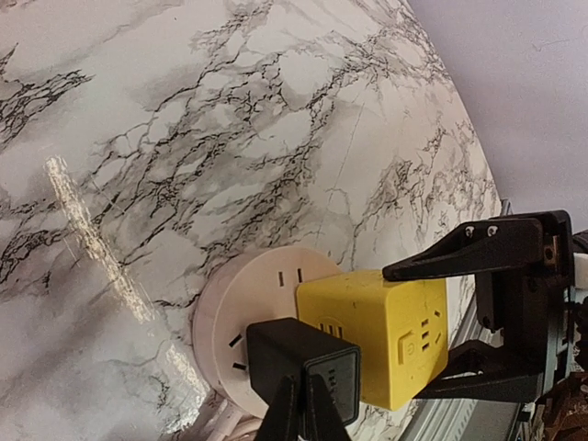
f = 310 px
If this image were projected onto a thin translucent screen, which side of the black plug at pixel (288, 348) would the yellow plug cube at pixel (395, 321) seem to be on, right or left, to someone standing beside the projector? Right
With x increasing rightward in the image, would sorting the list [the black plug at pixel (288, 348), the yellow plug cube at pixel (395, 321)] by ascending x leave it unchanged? Yes
